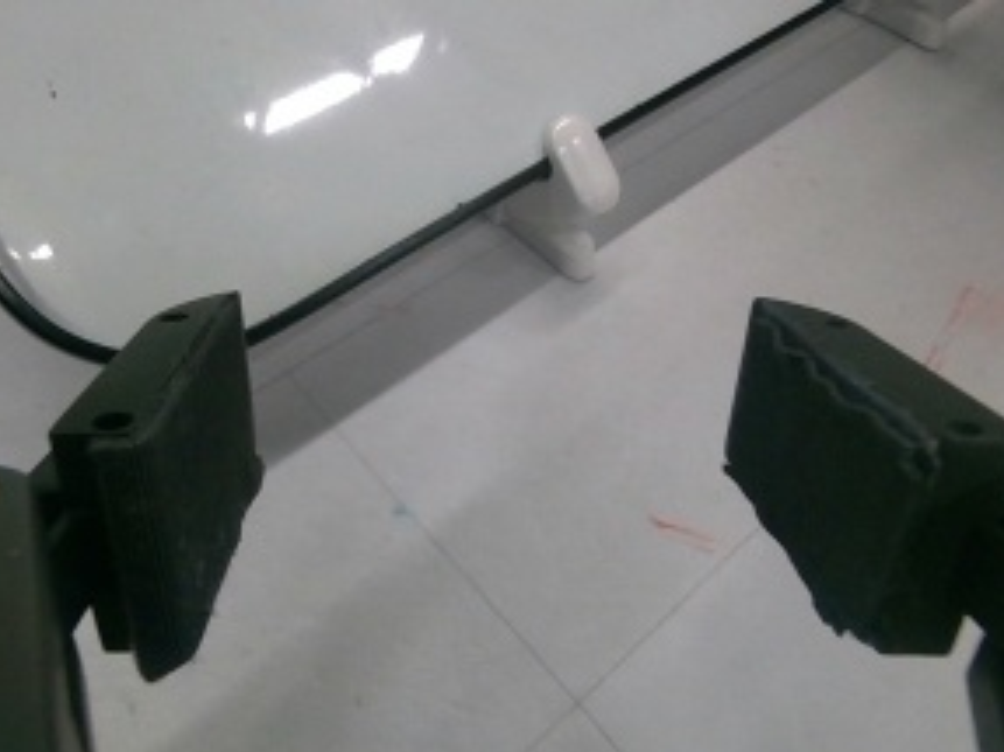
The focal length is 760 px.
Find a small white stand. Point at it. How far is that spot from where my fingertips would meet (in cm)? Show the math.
Where the fingertips would meet: at (481, 387), depth ≈ 10.8 cm
Small white stand: at (554, 208), depth ≈ 17.7 cm
Forward = object depth - fingertip depth = 17.7 - 10.8 = 6.9 cm
Right of the fingertips ≈ 2.0 cm
Down from the fingertips ≈ -4.5 cm
Total distance = √(forward² + right² + down²) = √(6.9² + 2.0² + (-4.5)²) = 8.5 cm
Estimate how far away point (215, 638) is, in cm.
13.9
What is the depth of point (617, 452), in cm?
16.5
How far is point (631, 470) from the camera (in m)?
0.163
